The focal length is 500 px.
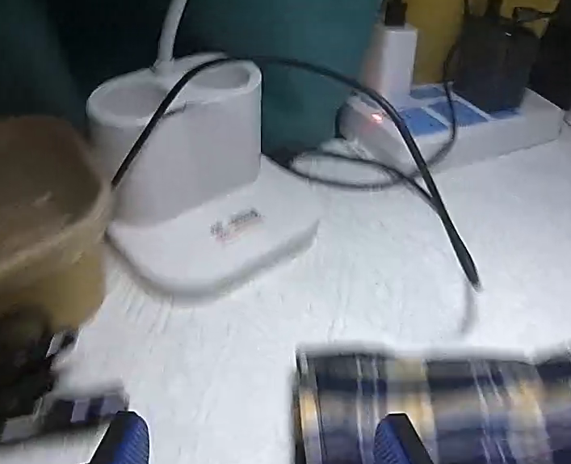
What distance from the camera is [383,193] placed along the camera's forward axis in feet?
0.964

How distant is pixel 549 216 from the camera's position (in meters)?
0.292

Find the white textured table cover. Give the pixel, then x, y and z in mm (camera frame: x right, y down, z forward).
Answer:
[549, 217], at (171, -14, 290)

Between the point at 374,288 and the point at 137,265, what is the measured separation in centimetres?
11.2

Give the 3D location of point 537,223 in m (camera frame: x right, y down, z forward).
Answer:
(0.158, -0.009, 0.284)

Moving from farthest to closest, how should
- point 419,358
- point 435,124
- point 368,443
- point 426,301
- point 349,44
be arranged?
1. point 435,124
2. point 349,44
3. point 426,301
4. point 419,358
5. point 368,443

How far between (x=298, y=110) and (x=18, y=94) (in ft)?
0.509

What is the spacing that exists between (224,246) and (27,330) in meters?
0.100

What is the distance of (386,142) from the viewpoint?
304 millimetres

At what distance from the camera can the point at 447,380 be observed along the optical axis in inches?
7.26

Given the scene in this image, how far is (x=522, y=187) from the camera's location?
31.3 cm

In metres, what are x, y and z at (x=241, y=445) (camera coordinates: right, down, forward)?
(-0.016, 0.077, 0.169)

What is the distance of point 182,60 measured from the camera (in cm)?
23.9

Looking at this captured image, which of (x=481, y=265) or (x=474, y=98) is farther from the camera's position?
(x=474, y=98)

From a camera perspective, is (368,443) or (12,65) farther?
(12,65)

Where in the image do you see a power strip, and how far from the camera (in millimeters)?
[468, 120], 321 millimeters

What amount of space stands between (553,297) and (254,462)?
0.179 metres

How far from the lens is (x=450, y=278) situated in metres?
0.243

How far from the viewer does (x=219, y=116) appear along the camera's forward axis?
22.9cm
